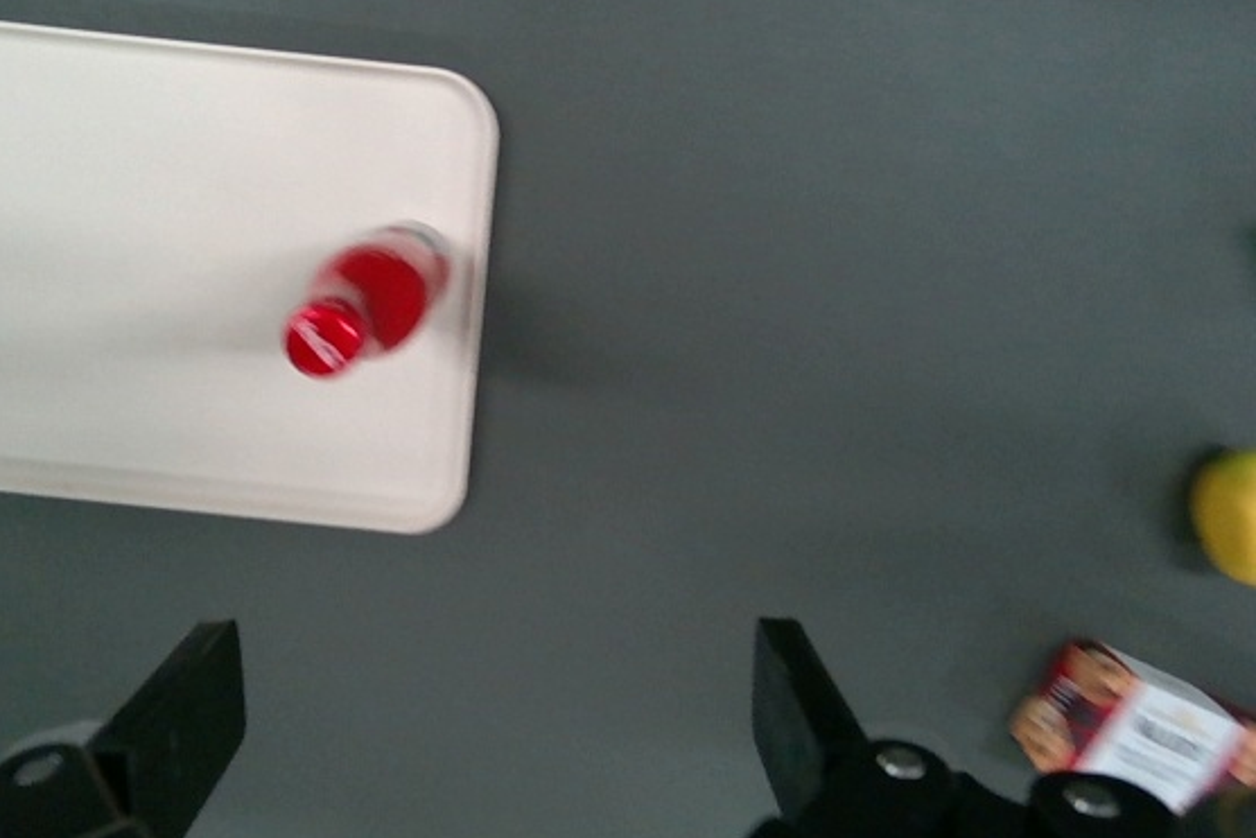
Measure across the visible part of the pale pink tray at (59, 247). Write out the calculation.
Actual span ≈ 26.6 cm
Edges: (112, 501), (160, 41)
Apparent span = √((160 - 112)² + (501 - 41)²) = 462 px
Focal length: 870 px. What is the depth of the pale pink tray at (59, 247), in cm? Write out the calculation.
Distance from the camera = focal length × actual span / apparent span = 870 × 26.6 / 462 = 50.1 cm
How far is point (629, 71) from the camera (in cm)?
46.5
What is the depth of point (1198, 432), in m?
0.52
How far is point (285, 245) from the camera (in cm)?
48.3
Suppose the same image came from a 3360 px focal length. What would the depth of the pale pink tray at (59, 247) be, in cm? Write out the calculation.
Distance from the camera = focal length × actual span / apparent span = 3360 × 26.6 / 462 = 193.5 cm
